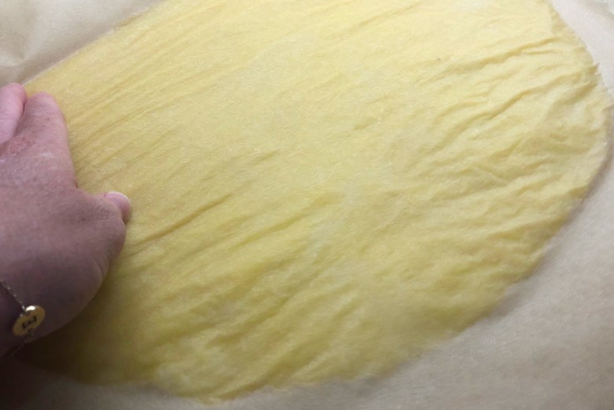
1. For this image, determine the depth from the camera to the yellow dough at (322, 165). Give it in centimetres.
I'd say 41.5 cm.
